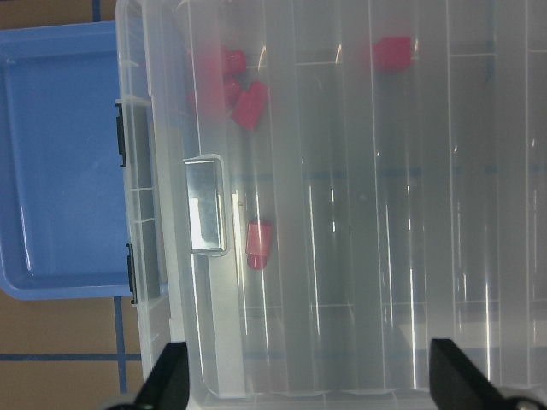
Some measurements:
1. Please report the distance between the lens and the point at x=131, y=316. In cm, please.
That's 52 cm.
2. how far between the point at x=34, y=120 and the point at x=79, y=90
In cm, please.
My estimate is 7 cm.
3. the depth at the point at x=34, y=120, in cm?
It's about 50 cm away.
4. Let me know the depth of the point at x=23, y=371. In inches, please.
That's 21 in.
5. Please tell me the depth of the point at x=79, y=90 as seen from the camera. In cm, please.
Looks like 49 cm.
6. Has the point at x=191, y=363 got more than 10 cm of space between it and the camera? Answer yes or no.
yes
